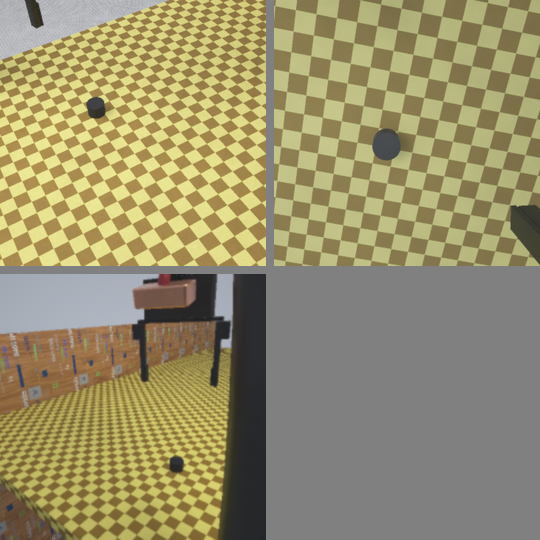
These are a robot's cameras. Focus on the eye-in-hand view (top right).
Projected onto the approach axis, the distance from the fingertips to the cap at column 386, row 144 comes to 15.9 centimetres.
